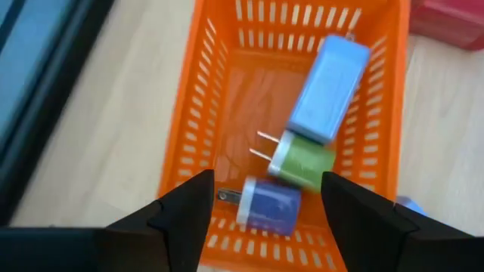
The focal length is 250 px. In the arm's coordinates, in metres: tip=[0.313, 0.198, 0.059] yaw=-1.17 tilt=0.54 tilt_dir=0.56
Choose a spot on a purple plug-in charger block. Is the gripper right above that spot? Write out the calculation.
Purple plug-in charger block: at (274, 208)
Spot straight below the gripper: (267, 182)
Gap right in the image ≈ 0.004 m
Gap up in the image ≈ -0.015 m
Image right, in the arm's axes = (cos(yaw), sin(yaw)) = (cos(-1.17), sin(-1.17)) = (0.390, -0.921)
Image up, in the arm's axes = (-sin(yaw), cos(yaw)) = (0.921, 0.390)
Move = gap right × image right + gap up × image up = 0.004 × (0.390, -0.921) + (-0.015) × (0.921, 0.390) = (-0.012, -0.010) m
Target = tip + move = (0.313, 0.198) + (-0.012, -0.010) = (0.301, 0.188) m
Length of the move = √((-0.012)² + (-0.010)²) = 0.016 m
Lined up (within 0.02 m)? 0.016 < 0.02, so yes
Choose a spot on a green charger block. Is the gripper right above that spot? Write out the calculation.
Green charger block: at (304, 158)
Spot straight below the gripper: (267, 182)
Gap right in the image ≈ 0.021 m
Gap up in the image ≈ 0.014 m
Image right, in the arm's axes = (cos(yaw), sin(yaw)) = (cos(-1.17), sin(-1.17)) = (0.390, -0.921)
Image up, in the arm's axes = (-sin(yaw), cos(yaw)) = (0.921, 0.390)
Move = gap right × image right + gap up × image up = 0.021 × (0.390, -0.921) + 0.014 × (0.921, 0.390) = (0.021, -0.014) m
Target = tip + move = (0.313, 0.198) + (0.021, -0.014) = (0.334, 0.184) m
Length of the move = √(0.021² + (-0.014)²) = 0.025 m
Lined up (within 0.02 m)? 0.025 ≥ 0.02, so no
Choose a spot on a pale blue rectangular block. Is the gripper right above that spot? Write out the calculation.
Pale blue rectangular block: at (326, 89)
Spot straight below the gripper: (267, 182)
Gap right in the image ≈ 0.033 m
Gap up in the image ≈ 0.049 m
Image right, in the arm's axes = (cos(yaw), sin(yaw)) = (cos(-1.17), sin(-1.17)) = (0.390, -0.921)
Image up, in the arm's axes = (-sin(yaw), cos(yaw)) = (0.921, 0.390)
Move = gap right × image right + gap up × image up = 0.033 × (0.390, -0.921) + 0.049 × (0.921, 0.390) = (0.058, -0.011) m
Target = tip + move = (0.313, 0.198) + (0.058, -0.011) = (0.371, 0.187) m
Length of the move = √(0.058² + (-0.011)²) = 0.059 m
Lined up (within 0.02 m)? 0.059 ≥ 0.02, so no
